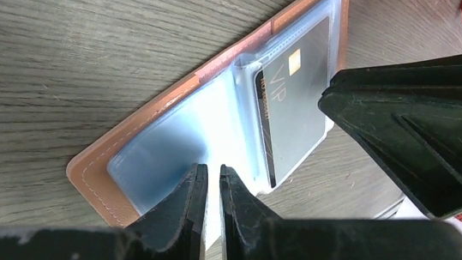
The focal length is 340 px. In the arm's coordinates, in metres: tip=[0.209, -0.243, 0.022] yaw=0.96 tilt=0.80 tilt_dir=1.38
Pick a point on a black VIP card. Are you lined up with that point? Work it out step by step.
Black VIP card: pixel (291, 82)
Spot straight below the gripper: (201, 165)
Offset right in the picture: about 0.052 m
Offset up in the picture: about 0.028 m
Picture right, in the arm's axes = (cos(yaw), sin(yaw)) = (cos(0.96), sin(0.96)) = (0.574, 0.819)
Picture up, in the arm's axes = (-sin(yaw), cos(yaw)) = (-0.819, 0.574)
Move = offset right * picture right + offset up * picture up = 0.052 * (0.574, 0.819) + 0.028 * (-0.819, 0.574) = (0.007, 0.059) m
Target = tip + move = (0.209, -0.243) + (0.007, 0.059) = (0.216, -0.184) m
Length of the move = sqrt(0.007^2 + 0.059^2) = 0.059 m
Lined up (within 0.02 m)? 0.059 >= 0.02, so no
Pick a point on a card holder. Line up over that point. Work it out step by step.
Card holder: pixel (87, 174)
Spot straight below the gripper: (201, 165)
Offset right in the picture: about -0.048 m
Offset up in the picture: about 0.021 m (measured parallel to the ground, though from here the point appears below the landing spot)
Picture right, in the arm's axes = (cos(yaw), sin(yaw)) = (cos(0.96), sin(0.96)) = (0.574, 0.819)
Picture up, in the arm's axes = (-sin(yaw), cos(yaw)) = (-0.819, 0.574)
Move = offset right * picture right + offset up * picture up = -0.048 * (0.574, 0.819) + 0.021 * (-0.819, 0.574) = (-0.045, -0.027) m
Target = tip + move = (0.209, -0.243) + (-0.045, -0.027) = (0.164, -0.270) m
Length of the move = sqrt((-0.045)^2 + (-0.027)^2) = 0.052 m
Lined up before moving (within 0.02 m)? 0.052 >= 0.02, so no
